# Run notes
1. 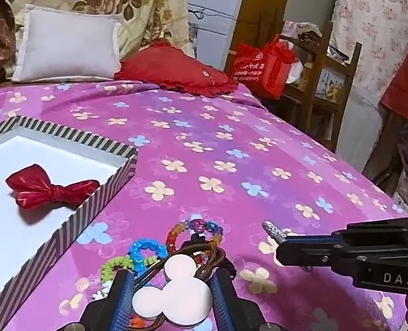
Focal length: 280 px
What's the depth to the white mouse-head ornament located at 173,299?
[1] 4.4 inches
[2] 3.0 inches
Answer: [1] 4.4 inches
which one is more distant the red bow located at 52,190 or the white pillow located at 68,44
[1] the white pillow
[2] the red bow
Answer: [1] the white pillow
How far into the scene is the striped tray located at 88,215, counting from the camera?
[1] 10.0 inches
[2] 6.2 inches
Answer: [1] 10.0 inches
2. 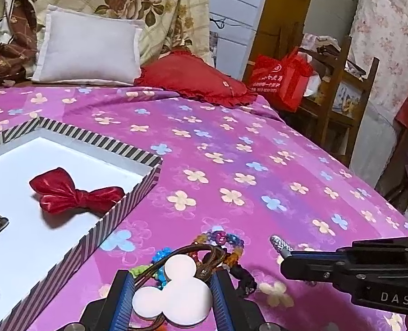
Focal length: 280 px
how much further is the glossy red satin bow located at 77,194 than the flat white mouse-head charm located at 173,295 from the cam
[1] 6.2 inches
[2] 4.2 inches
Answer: [1] 6.2 inches
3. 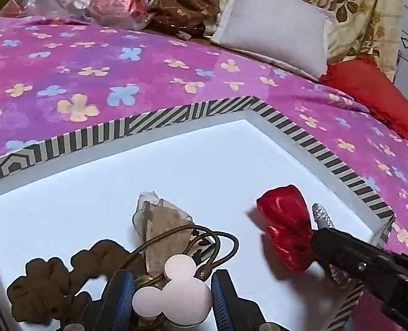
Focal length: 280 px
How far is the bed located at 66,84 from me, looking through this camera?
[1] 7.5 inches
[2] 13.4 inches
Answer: [2] 13.4 inches
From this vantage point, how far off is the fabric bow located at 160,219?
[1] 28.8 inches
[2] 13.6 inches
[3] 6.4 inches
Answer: [3] 6.4 inches
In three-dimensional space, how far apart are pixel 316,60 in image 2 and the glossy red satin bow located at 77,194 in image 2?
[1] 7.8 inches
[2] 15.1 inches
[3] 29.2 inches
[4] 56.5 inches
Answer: [4] 56.5 inches
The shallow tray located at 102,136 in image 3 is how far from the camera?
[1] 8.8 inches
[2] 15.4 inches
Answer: [1] 8.8 inches
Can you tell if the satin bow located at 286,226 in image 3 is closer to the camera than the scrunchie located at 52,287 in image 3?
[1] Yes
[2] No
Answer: [2] No
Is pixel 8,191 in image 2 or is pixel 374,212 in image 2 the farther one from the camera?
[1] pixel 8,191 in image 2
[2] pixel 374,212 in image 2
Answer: [2] pixel 374,212 in image 2
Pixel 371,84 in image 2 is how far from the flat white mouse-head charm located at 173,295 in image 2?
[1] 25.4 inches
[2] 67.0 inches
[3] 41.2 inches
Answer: [2] 67.0 inches
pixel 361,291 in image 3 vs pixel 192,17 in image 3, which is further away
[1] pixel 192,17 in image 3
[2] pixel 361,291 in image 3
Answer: [1] pixel 192,17 in image 3
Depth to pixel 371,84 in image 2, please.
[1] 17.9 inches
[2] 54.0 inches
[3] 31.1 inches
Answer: [2] 54.0 inches
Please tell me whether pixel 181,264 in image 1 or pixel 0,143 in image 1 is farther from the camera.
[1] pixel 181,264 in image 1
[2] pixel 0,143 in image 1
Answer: [2] pixel 0,143 in image 1
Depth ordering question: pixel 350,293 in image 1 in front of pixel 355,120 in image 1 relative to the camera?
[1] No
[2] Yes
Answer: [2] Yes
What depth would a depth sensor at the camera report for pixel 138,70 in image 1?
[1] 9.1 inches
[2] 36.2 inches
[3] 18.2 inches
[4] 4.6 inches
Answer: [2] 36.2 inches
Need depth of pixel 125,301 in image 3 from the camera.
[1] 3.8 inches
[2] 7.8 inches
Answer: [1] 3.8 inches
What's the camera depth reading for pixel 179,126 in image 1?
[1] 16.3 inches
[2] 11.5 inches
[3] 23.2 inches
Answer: [3] 23.2 inches
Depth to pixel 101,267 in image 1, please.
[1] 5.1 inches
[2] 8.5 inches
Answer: [2] 8.5 inches
